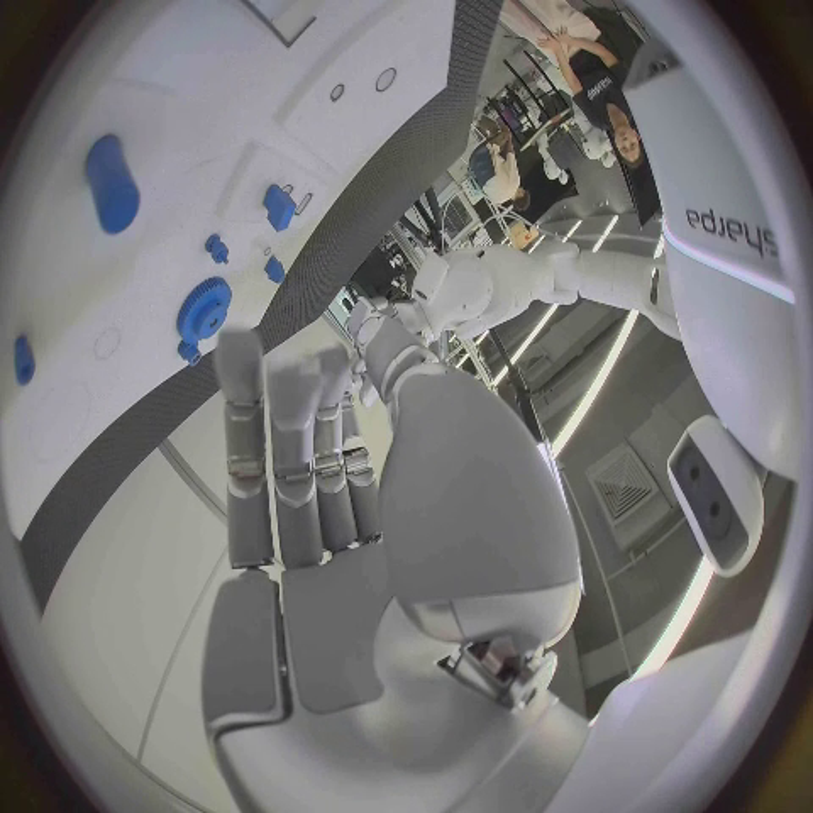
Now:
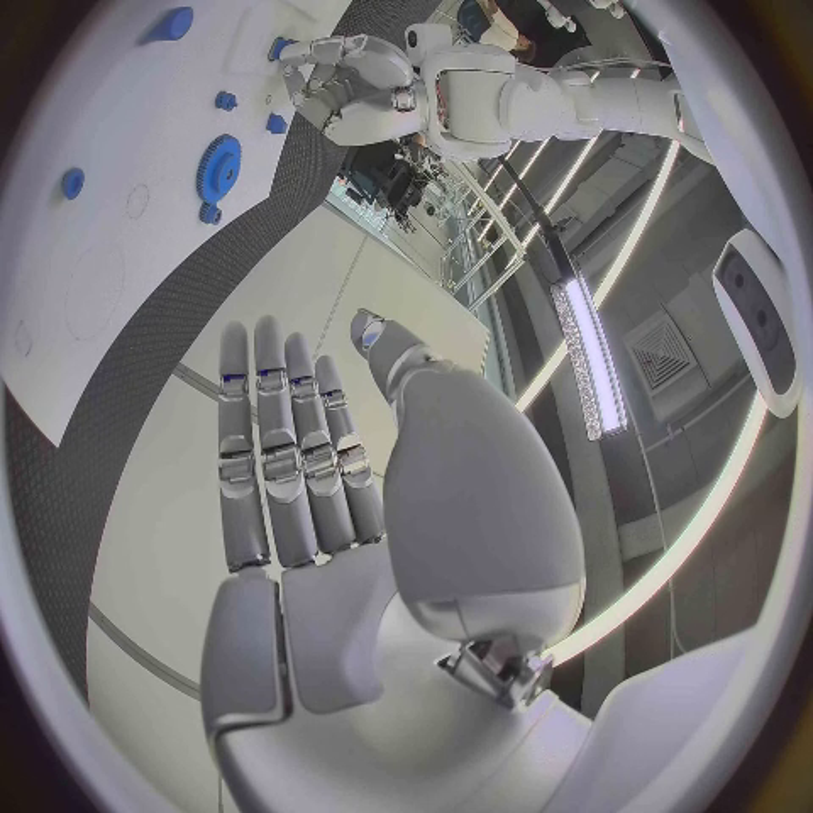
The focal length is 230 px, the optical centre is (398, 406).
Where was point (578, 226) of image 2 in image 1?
[547, 364]
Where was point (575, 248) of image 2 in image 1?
[543, 384]
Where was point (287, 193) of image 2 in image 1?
[274, 322]
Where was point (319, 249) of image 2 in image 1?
[302, 354]
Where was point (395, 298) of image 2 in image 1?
[367, 422]
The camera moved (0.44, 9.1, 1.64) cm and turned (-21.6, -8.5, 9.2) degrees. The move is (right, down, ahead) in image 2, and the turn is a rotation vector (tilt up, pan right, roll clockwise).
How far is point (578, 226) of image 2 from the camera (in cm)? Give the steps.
In image 1: (547, 364)
Lens distortion: too large to triangulate
Depth by eye ≈ 231.6 cm
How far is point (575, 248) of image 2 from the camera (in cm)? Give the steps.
In image 1: (543, 384)
Lens distortion: too large to triangulate
Depth by eye ≈ 253.6 cm
